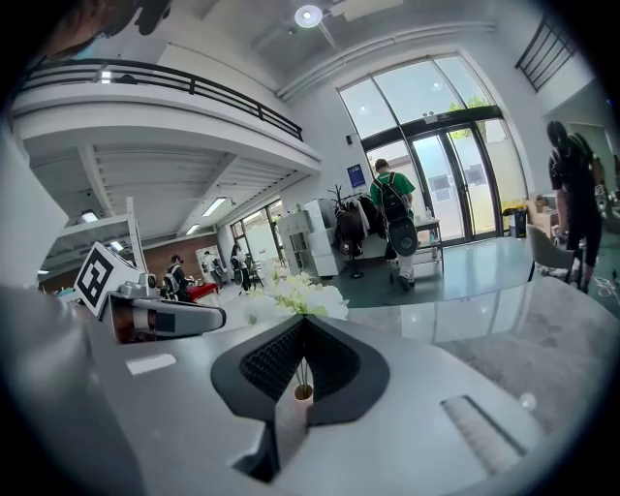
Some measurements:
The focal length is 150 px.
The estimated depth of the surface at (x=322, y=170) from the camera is 10.7 ft.
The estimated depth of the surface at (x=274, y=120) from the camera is 8.2 ft.
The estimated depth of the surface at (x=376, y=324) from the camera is 1.4 ft.
